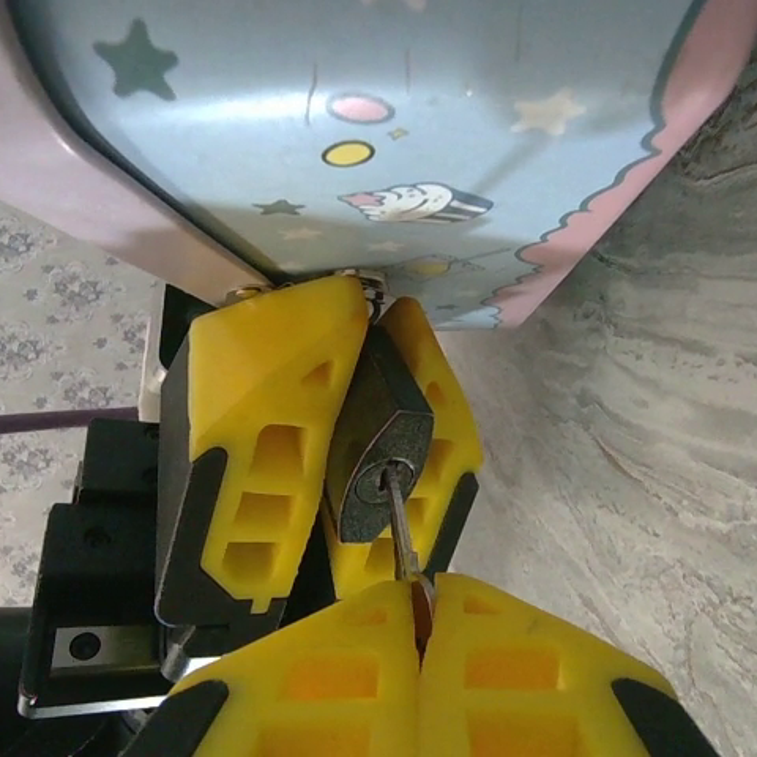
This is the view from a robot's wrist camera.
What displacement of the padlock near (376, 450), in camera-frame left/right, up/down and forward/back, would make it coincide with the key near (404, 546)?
right by 5 millimetres; down by 15 millimetres; back by 4 millimetres
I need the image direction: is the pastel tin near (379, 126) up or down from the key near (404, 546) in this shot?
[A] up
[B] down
[A]
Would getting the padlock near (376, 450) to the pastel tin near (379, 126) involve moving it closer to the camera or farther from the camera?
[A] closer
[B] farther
[A]
